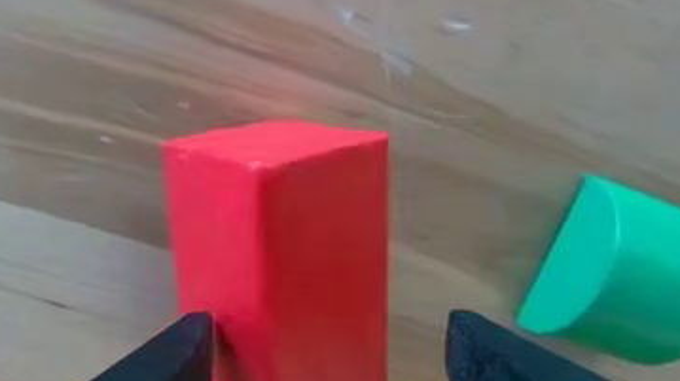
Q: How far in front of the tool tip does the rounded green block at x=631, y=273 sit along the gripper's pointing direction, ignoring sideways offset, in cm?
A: Still 2.0 cm.
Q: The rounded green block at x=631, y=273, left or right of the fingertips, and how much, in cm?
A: From here, 6.2 cm to the right.
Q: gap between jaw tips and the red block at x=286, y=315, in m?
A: Roughly 0.012 m.
